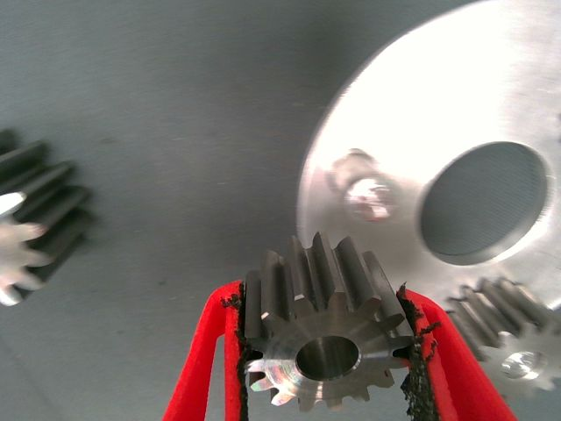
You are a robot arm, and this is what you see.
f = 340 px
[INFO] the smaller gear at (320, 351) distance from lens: 8 centimeters
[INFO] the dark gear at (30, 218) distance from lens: 10 centimeters
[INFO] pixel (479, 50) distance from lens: 11 centimeters
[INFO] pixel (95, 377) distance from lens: 16 centimeters
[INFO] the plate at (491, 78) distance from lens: 11 centimeters
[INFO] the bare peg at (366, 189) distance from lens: 13 centimeters
